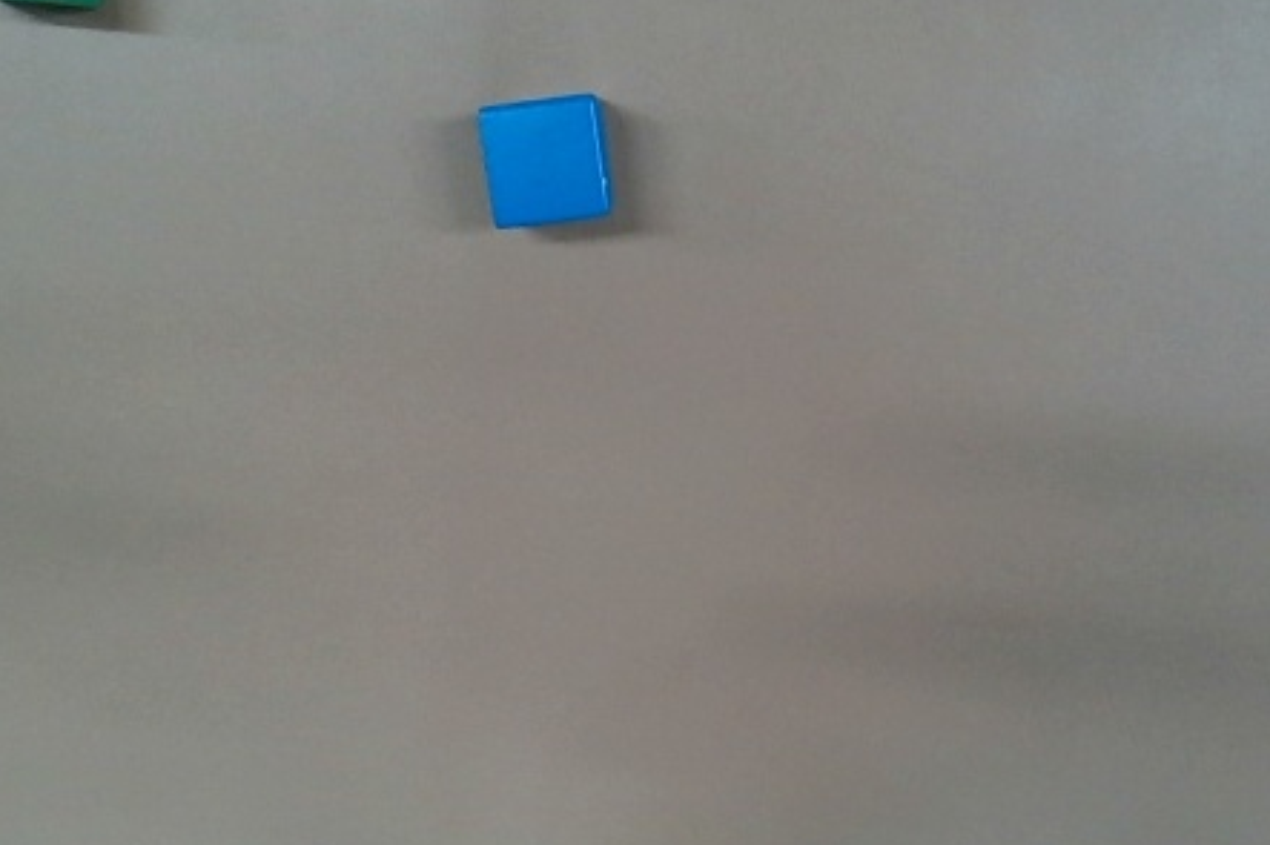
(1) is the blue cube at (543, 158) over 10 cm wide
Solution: no
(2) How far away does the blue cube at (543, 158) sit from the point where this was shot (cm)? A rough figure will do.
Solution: ~46 cm
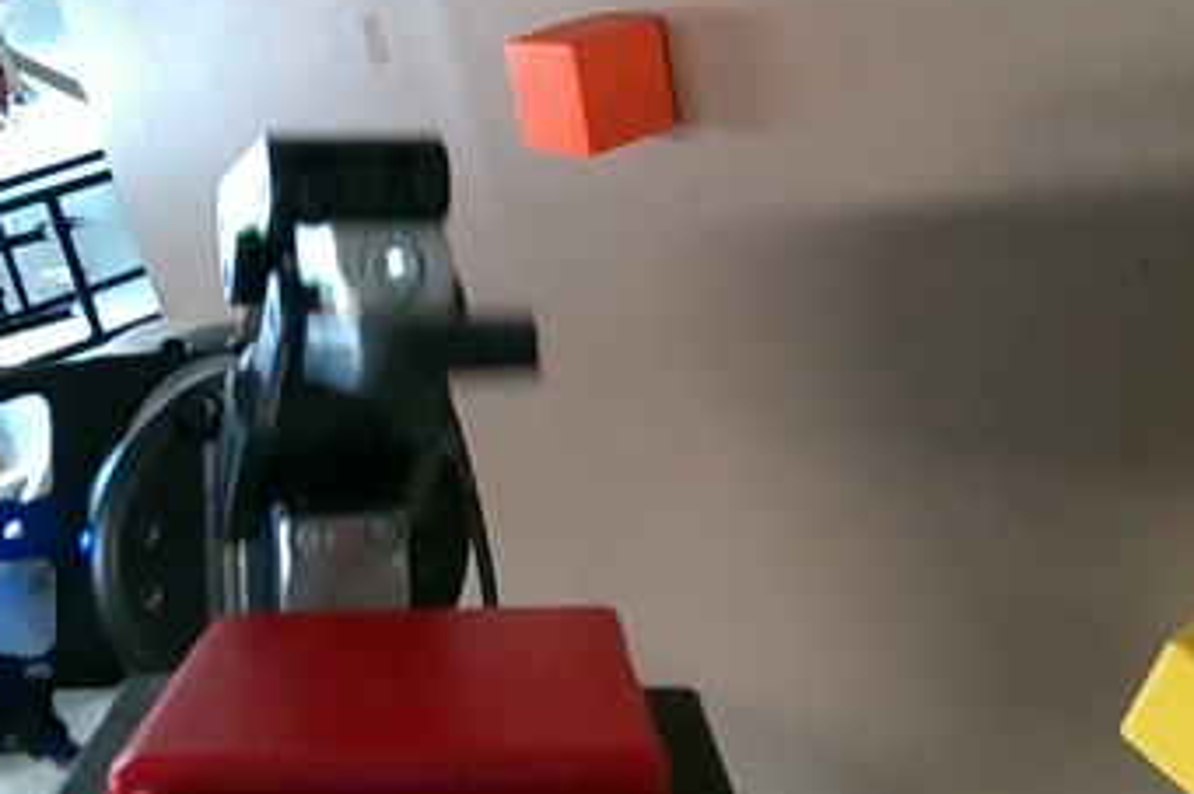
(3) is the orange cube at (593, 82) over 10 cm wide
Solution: no
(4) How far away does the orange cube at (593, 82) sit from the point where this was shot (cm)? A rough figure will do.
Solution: ~55 cm
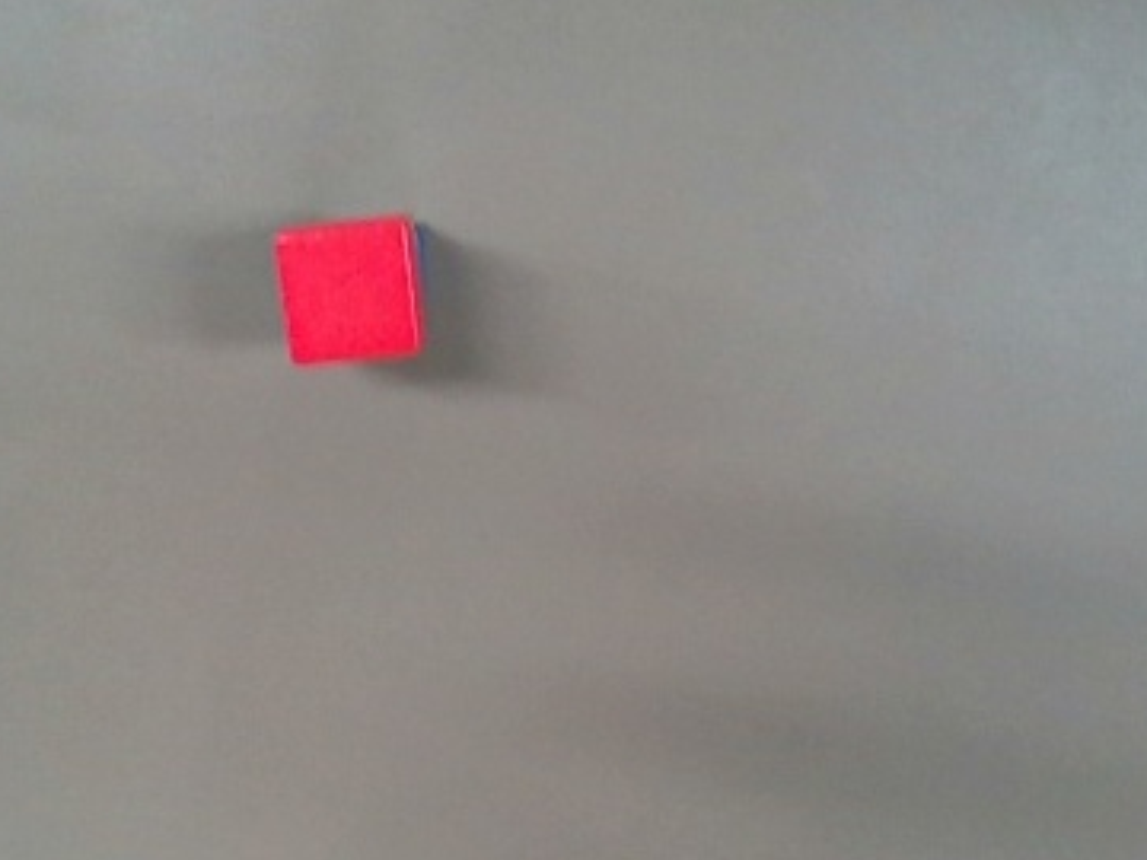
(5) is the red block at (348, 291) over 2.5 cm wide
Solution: yes
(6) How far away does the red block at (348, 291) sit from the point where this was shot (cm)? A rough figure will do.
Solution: ~46 cm
